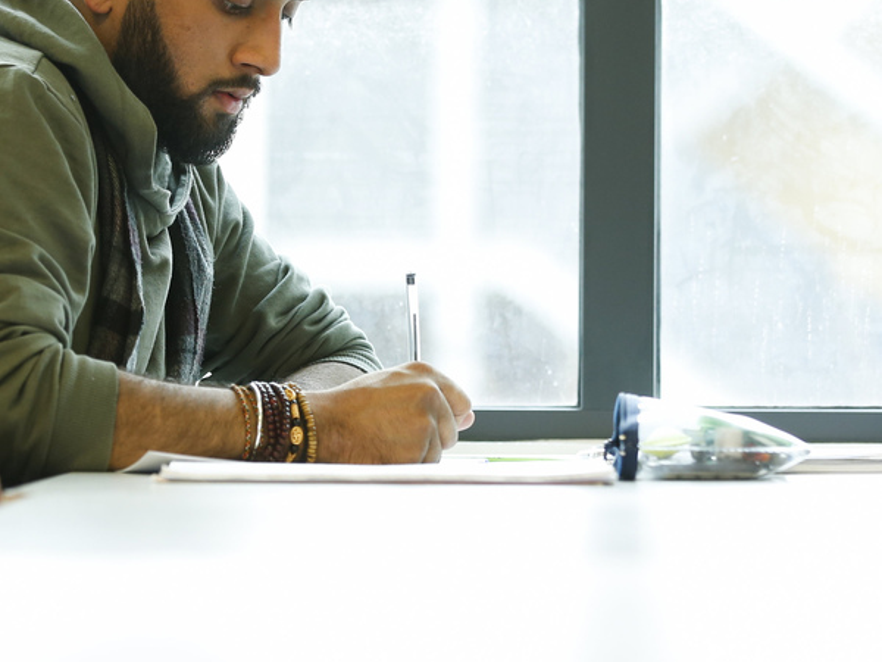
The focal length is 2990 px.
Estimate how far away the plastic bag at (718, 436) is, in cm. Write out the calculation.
Opposite edges: (614, 414), (809, 453)
Actual span ~ 13.0 cm
Span in pixels = sqrt((809 - 614)**2 + (453 - 414)**2) = 199 px
Distance = focal length * actual span / span in pixels = 2990 * 13.0 / 199 = 195.3 cm
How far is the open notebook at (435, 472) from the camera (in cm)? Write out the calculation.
Opposite edges: (132, 466), (615, 472)
Actual span ~ 30.8 cm
Span in pixels = sqrt((615 - 132)**2 + (472 - 466)**2) = 483 px
Distance = focal length * actual span / span in pixels = 2990 * 30.8 / 483 = 190.7 cm
